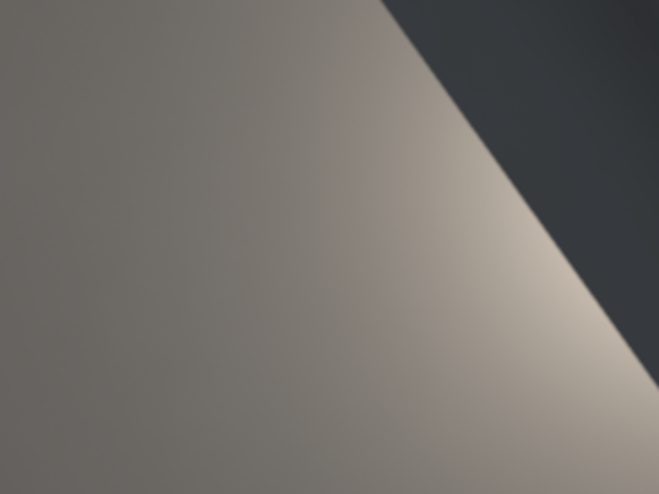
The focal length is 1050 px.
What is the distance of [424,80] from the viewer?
28.6cm

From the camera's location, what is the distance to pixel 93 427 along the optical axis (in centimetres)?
25.3

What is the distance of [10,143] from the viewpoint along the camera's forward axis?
0.844 ft

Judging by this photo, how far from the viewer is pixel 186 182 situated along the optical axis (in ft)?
0.873

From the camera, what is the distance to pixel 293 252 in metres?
0.270

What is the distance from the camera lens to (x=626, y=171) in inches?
11.77

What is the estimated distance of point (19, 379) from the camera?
9.85 inches

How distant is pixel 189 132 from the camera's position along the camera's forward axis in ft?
0.880
